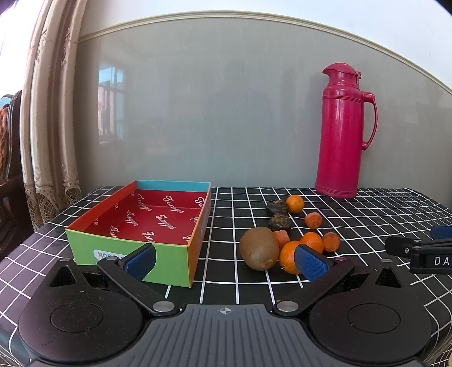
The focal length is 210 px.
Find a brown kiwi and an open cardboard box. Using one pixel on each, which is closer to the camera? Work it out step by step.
Brown kiwi: pixel (259, 248), depth ≈ 24.1 cm
Open cardboard box: pixel (147, 218), depth ≈ 37.7 cm
Compare the depths: 24.1 < 37.7
Answer: brown kiwi
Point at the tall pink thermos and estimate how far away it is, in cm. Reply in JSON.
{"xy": [343, 132], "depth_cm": 47.6}
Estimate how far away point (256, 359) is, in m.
0.04
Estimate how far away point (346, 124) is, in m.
0.47
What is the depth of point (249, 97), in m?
0.55
